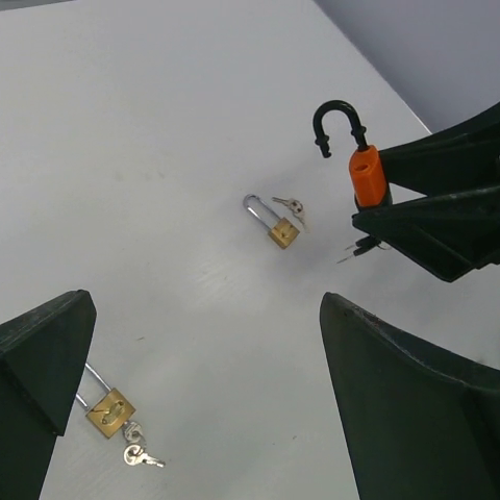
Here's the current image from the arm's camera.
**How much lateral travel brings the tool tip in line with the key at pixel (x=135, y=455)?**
Left: 0.061 metres.

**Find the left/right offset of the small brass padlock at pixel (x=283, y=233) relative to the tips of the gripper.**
Right: 0.075 metres.

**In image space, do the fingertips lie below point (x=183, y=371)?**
No.

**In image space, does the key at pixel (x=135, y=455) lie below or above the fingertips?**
Below.

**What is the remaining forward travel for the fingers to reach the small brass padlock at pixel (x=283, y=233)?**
0.225 metres.

